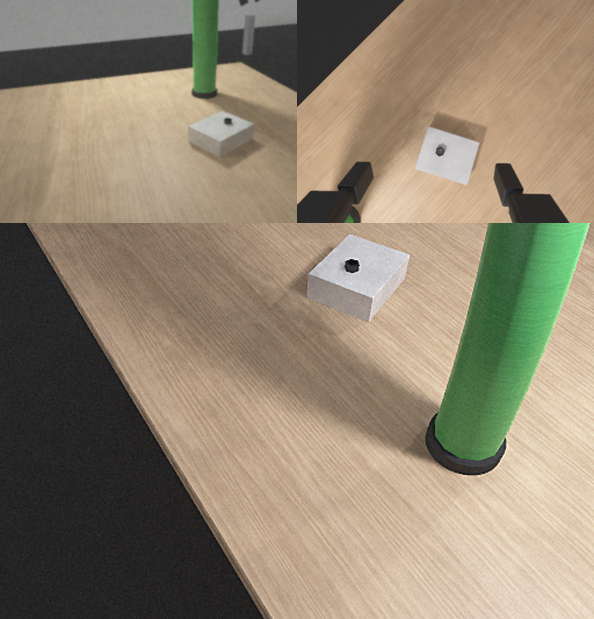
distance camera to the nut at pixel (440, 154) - 0.39 m.
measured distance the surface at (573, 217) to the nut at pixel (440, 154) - 0.39 m.
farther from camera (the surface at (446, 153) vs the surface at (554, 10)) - The surface at (554, 10).
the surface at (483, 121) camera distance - 0.45 m.
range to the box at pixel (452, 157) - 0.40 m.
